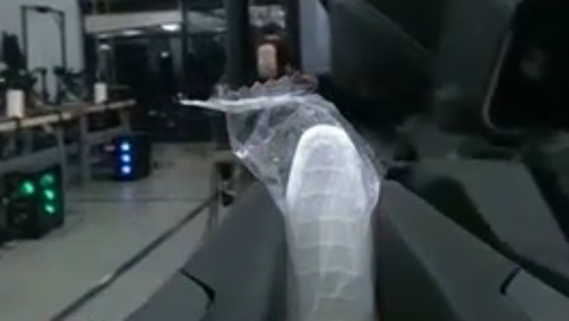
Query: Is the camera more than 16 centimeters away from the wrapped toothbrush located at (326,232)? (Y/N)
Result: N
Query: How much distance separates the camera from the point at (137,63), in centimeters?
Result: 569.6 centimeters
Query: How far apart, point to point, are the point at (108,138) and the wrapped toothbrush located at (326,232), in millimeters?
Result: 5966 millimeters
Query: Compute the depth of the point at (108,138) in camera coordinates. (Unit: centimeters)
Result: 586.6 centimeters
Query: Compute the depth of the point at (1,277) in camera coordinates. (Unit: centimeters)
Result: 394.1 centimeters
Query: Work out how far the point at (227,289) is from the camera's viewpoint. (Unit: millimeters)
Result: 71 millimeters
